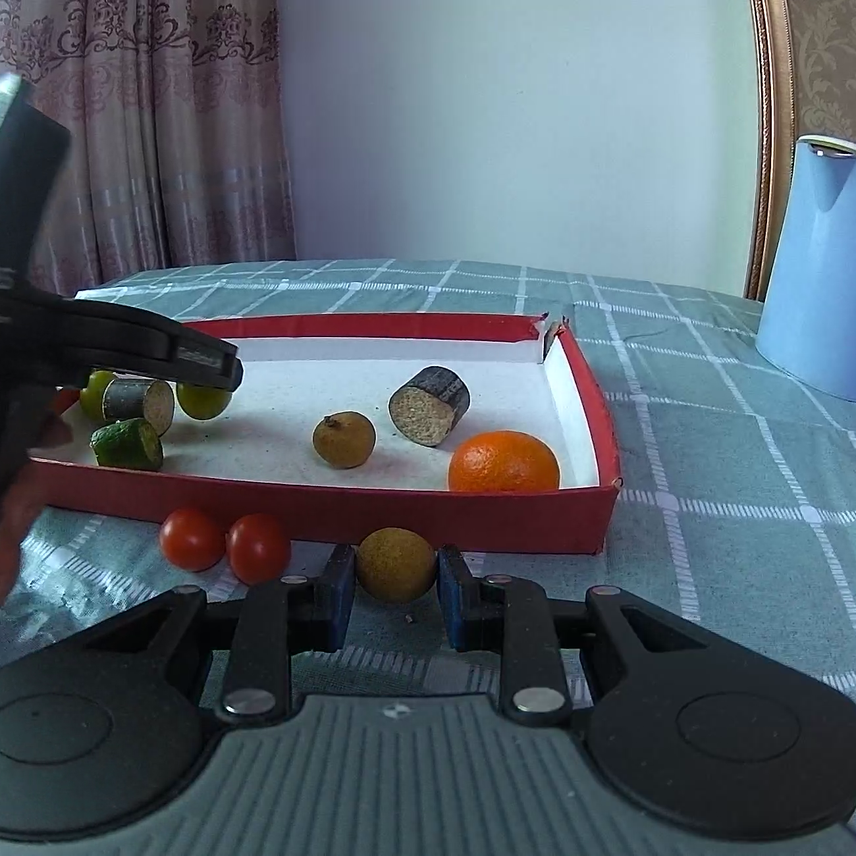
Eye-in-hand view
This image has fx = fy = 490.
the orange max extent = 1.7 inches
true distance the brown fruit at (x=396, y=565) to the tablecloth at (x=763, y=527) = 7.4 inches
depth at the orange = 7.2 inches
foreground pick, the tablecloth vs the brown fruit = The brown fruit
